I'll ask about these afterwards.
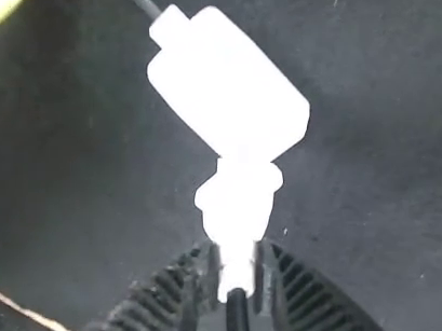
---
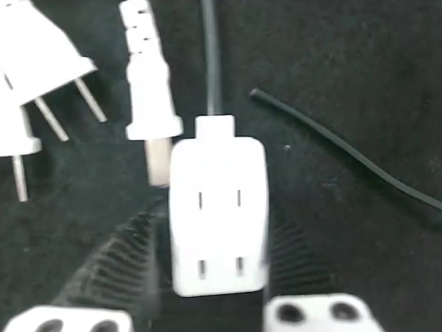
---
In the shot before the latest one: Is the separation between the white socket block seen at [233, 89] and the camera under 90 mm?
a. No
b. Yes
a. No
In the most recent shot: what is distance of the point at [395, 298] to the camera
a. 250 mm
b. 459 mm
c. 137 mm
c. 137 mm
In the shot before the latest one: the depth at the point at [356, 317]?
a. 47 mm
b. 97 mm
b. 97 mm
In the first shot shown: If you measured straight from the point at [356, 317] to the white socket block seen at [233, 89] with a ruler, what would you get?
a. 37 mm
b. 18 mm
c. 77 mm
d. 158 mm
c. 77 mm
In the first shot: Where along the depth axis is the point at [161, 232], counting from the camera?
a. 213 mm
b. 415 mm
a. 213 mm
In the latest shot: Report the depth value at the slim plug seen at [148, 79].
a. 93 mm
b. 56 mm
a. 93 mm
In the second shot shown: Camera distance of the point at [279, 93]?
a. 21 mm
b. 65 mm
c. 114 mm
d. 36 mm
c. 114 mm
